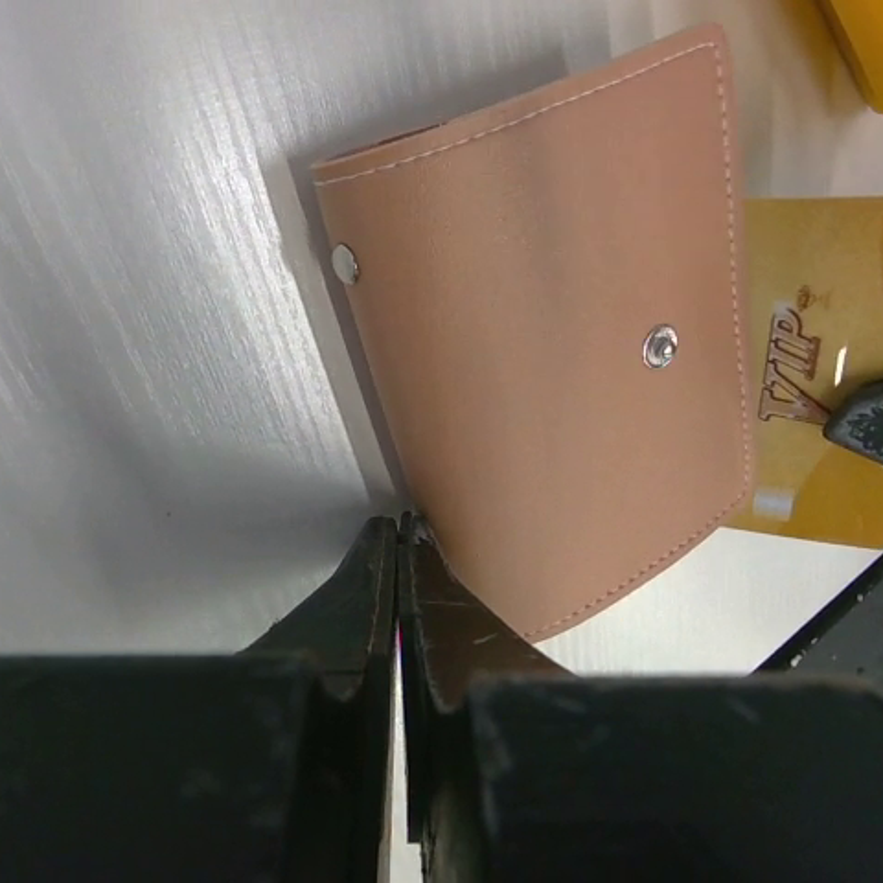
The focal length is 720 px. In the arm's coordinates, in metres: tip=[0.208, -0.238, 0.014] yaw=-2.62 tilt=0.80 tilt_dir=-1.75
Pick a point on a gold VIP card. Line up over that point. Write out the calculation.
Gold VIP card: pixel (860, 284)
Spot straight below the gripper: (390, 529)
Error right in the image ≈ 0.081 m
Error up in the image ≈ 0.050 m
Image right, in the arm's axes = (cos(yaw), sin(yaw)) = (cos(-2.62), sin(-2.62)) = (-0.867, -0.498)
Image up, in the arm's axes = (-sin(yaw), cos(yaw)) = (0.498, -0.867)
Move = error right · image right + error up · image up = 0.081 · (-0.867, -0.498) + 0.050 · (0.498, -0.867) = (-0.045, -0.084) m
Goal = tip + move = (0.208, -0.238) + (-0.045, -0.084) = (0.163, -0.322) m
Length of the move = √((-0.045)² + (-0.084)²) = 0.095 m
Already lined up (within 0.02 m)? 0.095 ≥ 0.02, so no
